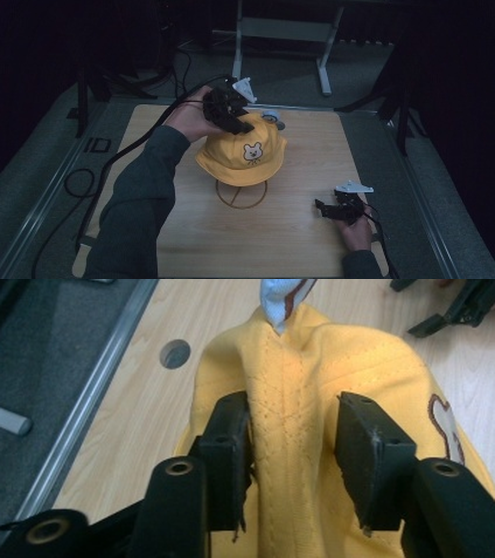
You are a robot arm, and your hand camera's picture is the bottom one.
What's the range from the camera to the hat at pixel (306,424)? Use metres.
0.096 metres.

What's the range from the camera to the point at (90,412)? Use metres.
1.243 metres.

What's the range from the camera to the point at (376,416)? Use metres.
0.086 metres.

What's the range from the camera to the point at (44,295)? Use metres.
1.515 metres.

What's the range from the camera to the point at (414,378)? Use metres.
0.127 metres.

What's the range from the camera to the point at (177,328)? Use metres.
0.483 metres.

